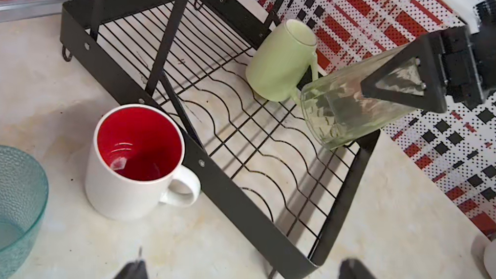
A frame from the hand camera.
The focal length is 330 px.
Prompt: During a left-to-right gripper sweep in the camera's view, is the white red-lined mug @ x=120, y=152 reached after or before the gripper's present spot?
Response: before

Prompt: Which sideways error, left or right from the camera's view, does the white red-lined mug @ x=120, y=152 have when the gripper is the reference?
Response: left

